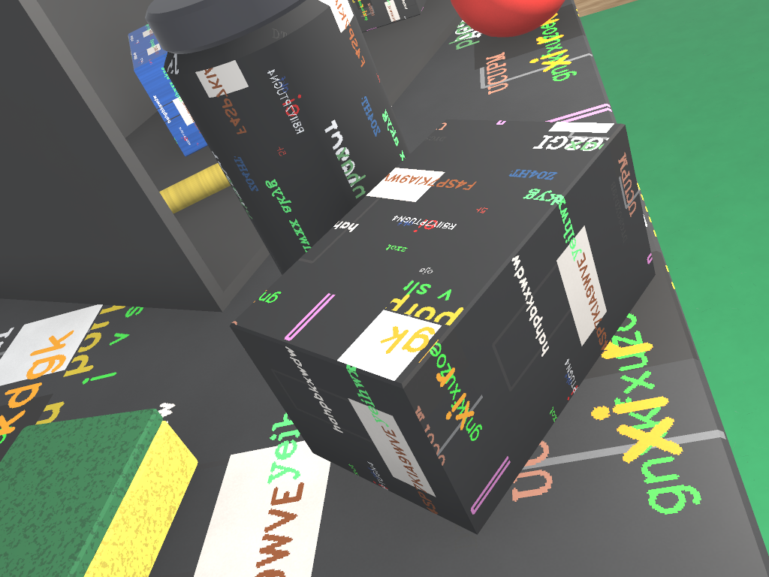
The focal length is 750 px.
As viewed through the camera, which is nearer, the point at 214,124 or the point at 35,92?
the point at 214,124

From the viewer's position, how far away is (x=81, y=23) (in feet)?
1.981

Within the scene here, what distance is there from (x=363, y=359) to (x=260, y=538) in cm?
9.3

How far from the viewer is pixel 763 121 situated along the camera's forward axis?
6.308 ft

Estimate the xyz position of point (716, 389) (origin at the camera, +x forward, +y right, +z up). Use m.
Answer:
(1.348, 0.598, -0.182)

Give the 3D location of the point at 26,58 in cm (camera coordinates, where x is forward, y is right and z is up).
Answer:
(30.8, -14.7, 9.4)

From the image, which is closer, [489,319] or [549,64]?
[489,319]

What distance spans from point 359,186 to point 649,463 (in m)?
0.142

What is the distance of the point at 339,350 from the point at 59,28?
19.77 inches

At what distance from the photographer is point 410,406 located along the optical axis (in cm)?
19.3

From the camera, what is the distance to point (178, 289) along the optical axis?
382 mm

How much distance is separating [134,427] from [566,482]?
0.154 meters

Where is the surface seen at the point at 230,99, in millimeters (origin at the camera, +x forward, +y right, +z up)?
(261, -53, 66)

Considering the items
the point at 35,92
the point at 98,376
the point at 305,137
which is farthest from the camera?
the point at 98,376

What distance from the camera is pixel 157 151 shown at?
0.584m

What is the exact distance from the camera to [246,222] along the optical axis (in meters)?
0.430

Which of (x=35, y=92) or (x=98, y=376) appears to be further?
(x=98, y=376)

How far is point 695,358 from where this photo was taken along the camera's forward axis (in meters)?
0.247

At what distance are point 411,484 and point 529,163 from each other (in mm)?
111

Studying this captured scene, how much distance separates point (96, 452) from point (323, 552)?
92 mm

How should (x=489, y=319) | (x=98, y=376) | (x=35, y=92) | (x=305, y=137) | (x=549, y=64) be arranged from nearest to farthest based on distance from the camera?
(x=489, y=319)
(x=305, y=137)
(x=35, y=92)
(x=98, y=376)
(x=549, y=64)

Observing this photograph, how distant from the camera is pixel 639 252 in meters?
0.270

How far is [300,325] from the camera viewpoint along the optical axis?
22.4cm
